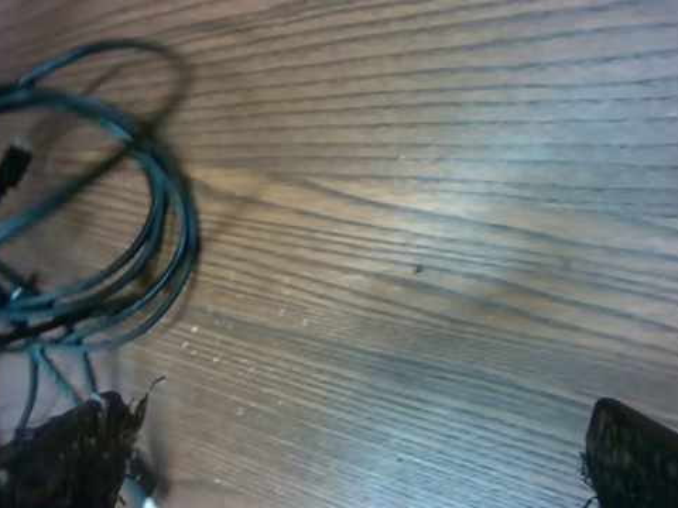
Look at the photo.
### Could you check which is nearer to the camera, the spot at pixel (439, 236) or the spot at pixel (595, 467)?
the spot at pixel (595, 467)

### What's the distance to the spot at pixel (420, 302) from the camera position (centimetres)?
about 19.6 centimeters

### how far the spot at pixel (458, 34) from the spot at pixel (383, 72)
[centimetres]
about 3.4 centimeters

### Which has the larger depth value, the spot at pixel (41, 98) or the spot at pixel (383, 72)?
the spot at pixel (41, 98)

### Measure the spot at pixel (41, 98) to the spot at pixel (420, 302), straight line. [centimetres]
about 25.3 centimeters

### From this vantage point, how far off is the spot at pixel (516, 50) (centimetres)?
about 17.5 centimeters

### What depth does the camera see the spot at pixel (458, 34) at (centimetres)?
about 18.4 centimeters

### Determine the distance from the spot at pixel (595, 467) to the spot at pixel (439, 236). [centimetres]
about 11.4 centimeters

